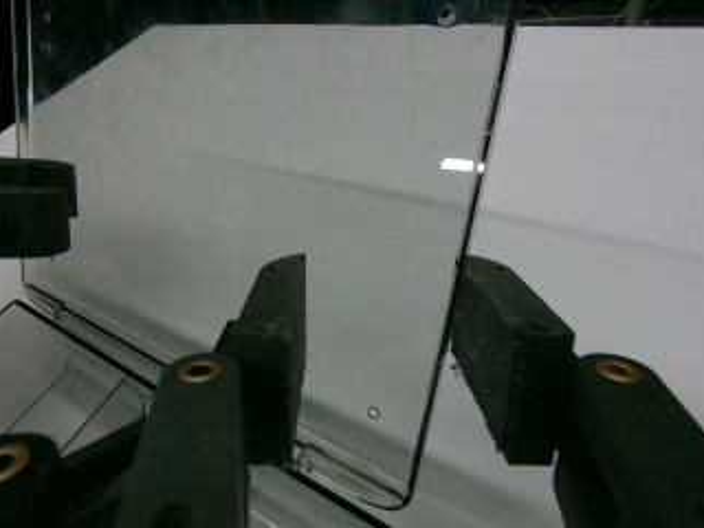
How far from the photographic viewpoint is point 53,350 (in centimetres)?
21.4

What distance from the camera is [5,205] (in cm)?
15.1

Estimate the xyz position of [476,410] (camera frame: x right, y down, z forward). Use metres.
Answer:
(0.044, 0.052, 0.171)

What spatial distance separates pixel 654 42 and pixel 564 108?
0.086 meters

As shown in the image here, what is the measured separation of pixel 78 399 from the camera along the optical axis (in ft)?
0.686

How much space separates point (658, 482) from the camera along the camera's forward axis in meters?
0.050

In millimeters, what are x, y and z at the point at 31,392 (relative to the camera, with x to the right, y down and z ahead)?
(-145, 58, 211)

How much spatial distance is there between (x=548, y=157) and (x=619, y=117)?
48 mm

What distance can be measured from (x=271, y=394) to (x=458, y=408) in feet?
0.394

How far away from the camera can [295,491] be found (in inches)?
6.43

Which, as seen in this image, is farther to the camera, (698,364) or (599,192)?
(599,192)

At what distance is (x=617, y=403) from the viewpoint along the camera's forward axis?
6.3 cm

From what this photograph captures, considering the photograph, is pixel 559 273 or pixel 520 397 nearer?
pixel 520 397

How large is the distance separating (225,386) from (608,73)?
1.010ft

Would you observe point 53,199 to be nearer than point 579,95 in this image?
Yes

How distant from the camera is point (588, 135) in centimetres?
25.3

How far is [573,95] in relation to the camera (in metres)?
0.278
